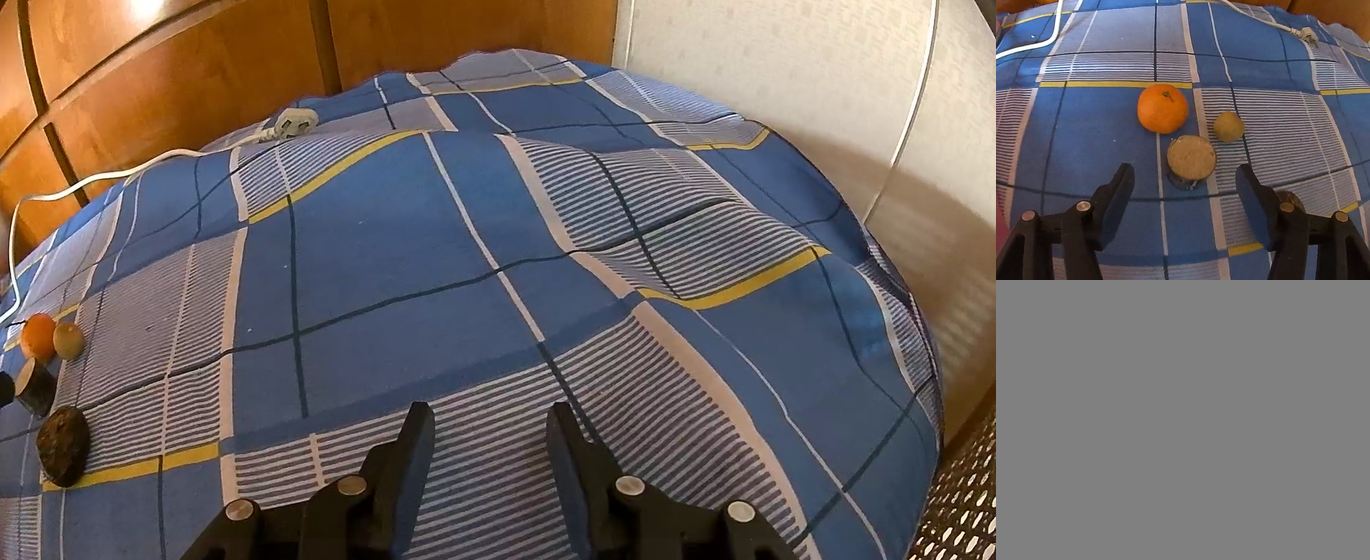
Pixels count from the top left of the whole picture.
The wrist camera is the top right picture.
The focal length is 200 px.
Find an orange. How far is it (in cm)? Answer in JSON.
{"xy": [1162, 108], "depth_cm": 14.4}
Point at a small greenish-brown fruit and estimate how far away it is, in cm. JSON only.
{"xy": [1229, 126], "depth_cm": 15.3}
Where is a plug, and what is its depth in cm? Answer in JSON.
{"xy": [1307, 33], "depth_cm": 26.1}
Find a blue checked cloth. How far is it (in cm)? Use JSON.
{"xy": [1088, 131], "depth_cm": 15.3}
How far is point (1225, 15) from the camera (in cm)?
24.9
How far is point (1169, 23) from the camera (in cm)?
24.5
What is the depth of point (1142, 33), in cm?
22.9
